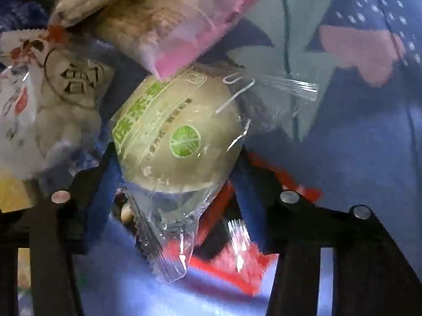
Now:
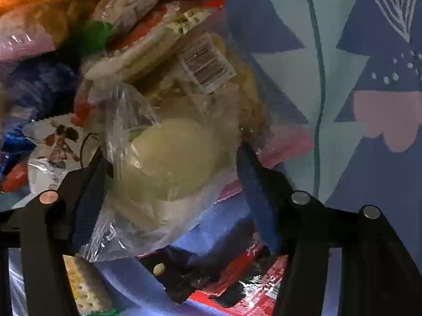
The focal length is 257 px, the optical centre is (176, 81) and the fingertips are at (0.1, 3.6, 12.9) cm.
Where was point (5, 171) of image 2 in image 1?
out of view
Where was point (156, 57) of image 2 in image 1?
out of view
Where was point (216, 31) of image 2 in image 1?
out of view
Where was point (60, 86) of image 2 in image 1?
[29, 19]
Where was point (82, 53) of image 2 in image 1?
out of view
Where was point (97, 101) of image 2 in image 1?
[71, 22]
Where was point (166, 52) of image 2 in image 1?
out of view
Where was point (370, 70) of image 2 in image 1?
[335, 10]
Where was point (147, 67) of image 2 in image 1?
out of view
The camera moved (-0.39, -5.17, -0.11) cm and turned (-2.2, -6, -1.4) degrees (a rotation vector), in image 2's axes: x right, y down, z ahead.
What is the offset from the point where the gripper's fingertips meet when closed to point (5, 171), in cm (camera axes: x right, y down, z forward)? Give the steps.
Same point in image 1: out of view, so can't triangulate
Depth ≈ 15.5 cm
Right of the camera ≈ -13.0 cm
Down from the camera ≈ 6.8 cm
From the fingertips = (right, down, depth) - fingertips = (-13.0, 6.8, 15.5) - (0.1, 3.6, 12.9) = (-13.1, 3.2, 2.6) cm
Between the fingers? no
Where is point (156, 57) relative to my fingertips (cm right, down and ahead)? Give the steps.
Same point in image 1: out of view, so can't triangulate
Depth ≈ 13.9 cm
Right of the camera = (x - centre x) × depth / focal length = (156 - 176) × 13.9 / 257 = -1.1 cm
Down from the camera = (y - centre y) × depth / focal length = (57 - 81) × 13.9 / 257 = -1.3 cm
From the fingertips = (right, down, depth) - fingertips = (-1.1, -1.3, 13.9) - (0.1, 3.6, 12.9) = (-1.2, -4.9, 1.0) cm
Between the fingers? no
